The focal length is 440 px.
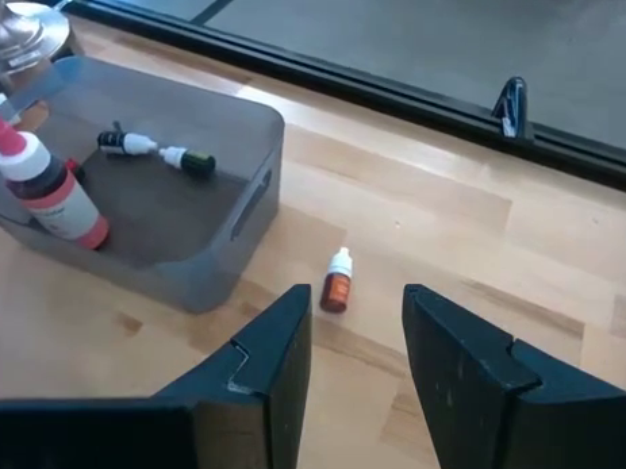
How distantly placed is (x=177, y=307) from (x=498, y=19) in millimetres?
2302

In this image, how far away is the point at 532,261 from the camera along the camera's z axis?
331mm

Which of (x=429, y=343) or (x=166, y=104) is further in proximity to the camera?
(x=166, y=104)

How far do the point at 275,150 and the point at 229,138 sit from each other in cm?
7.1

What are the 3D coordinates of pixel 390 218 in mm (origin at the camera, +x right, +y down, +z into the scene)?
(62, -13, 355)

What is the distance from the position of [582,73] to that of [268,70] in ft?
6.362

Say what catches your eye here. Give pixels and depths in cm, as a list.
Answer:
- white cap [23, 157]: 26.4 cm
- black frame rail [571, 146]: 37.5 cm

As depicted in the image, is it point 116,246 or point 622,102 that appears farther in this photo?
point 622,102

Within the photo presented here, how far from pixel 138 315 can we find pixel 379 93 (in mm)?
286

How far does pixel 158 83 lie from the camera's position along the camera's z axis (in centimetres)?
33.2

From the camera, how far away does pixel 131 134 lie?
379mm

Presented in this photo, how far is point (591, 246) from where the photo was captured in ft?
1.108

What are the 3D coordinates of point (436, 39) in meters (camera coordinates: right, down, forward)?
(0.566, -0.894, 1.996)

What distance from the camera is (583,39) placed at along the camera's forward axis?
1.991 meters

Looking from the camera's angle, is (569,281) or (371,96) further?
(371,96)

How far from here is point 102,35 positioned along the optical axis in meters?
0.495

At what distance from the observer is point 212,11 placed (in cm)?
210.5

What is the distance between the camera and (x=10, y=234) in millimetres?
328
